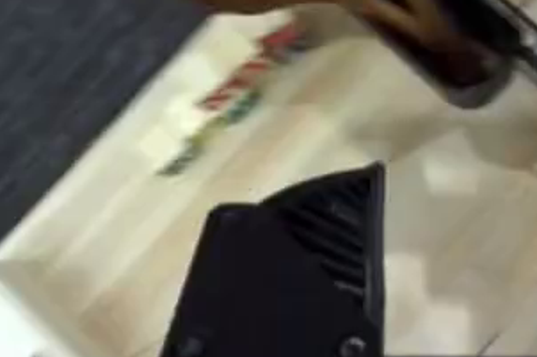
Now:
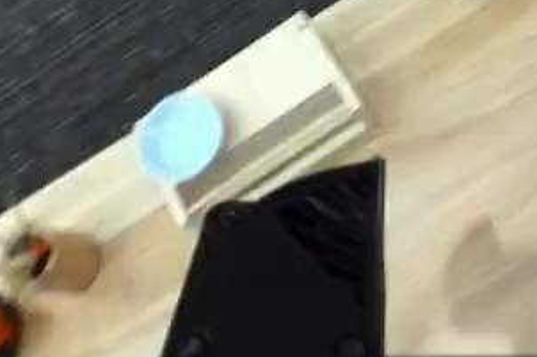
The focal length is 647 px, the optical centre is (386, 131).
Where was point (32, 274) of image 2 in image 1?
out of view
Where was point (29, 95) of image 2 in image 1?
out of view
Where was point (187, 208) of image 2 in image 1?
out of view
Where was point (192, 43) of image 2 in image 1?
out of view
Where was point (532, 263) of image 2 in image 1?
out of view
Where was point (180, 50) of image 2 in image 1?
out of view
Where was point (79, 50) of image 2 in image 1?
out of view
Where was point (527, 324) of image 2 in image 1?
out of view
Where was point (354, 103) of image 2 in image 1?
out of view
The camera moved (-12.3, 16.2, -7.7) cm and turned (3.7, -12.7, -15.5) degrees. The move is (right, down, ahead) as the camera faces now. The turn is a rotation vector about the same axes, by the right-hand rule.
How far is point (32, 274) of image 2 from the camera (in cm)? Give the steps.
Match in image 1: out of view, so can't triangulate
Estimated depth ≈ 55.6 cm
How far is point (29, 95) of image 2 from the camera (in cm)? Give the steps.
Match in image 1: out of view, so can't triangulate
Estimated depth ≈ 182.7 cm
